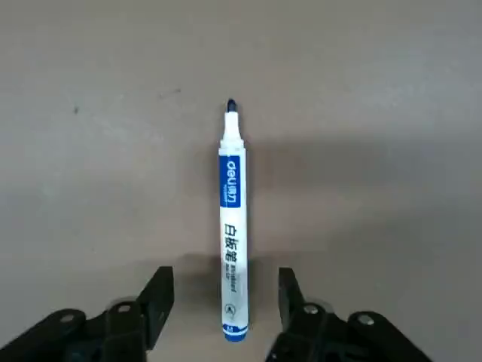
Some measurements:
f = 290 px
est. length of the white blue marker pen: 0.14 m
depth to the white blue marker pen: 0.15 m
